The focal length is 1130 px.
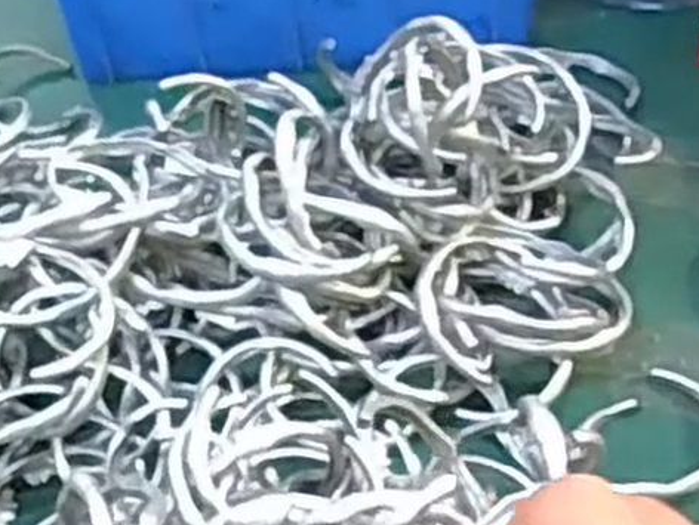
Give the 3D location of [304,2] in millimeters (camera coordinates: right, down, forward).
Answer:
(-21, -120, 513)

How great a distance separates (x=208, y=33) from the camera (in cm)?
52.6

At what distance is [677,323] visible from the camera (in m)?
0.422

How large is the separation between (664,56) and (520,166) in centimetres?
13.5

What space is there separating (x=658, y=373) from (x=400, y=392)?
0.094 m

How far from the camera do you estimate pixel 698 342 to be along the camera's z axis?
0.417 meters

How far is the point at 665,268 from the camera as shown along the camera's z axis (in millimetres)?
439

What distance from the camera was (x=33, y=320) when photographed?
37.9 centimetres

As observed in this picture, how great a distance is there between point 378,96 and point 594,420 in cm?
13.5

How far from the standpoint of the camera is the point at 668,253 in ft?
1.456

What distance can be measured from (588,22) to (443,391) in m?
0.248

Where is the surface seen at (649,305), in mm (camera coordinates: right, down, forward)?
(112, 16, 428)

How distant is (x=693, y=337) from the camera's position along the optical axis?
418 mm

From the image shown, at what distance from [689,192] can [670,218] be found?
1.7cm

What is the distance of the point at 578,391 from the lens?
0.402 meters

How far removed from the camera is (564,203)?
460 mm

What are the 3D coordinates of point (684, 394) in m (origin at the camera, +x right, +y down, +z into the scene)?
(0.116, 0.045, 0.400)
